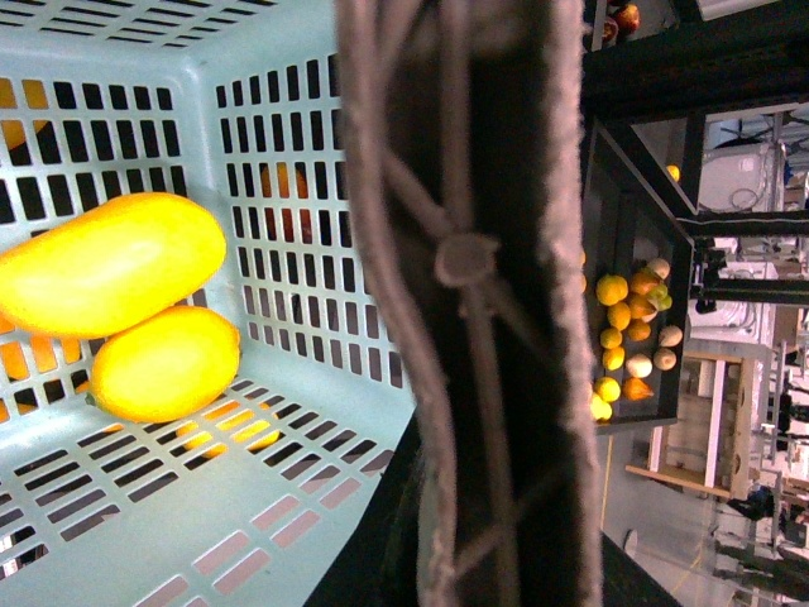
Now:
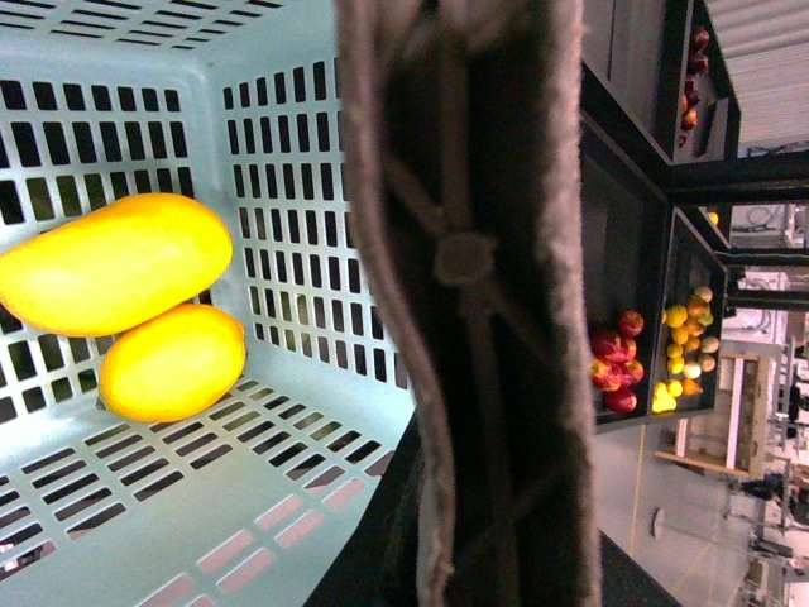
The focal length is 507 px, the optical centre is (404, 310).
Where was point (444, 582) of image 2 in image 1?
on the gripper
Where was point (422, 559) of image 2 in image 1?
on the gripper
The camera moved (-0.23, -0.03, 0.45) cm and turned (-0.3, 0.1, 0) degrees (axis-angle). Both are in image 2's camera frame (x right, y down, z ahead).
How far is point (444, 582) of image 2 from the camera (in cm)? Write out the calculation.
In image 1: it moves with the camera, so can't triangulate
Estimated depth ≈ 5.7 cm
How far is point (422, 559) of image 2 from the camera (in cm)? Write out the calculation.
In image 1: it moves with the camera, so can't triangulate
Estimated depth ≈ 5.9 cm
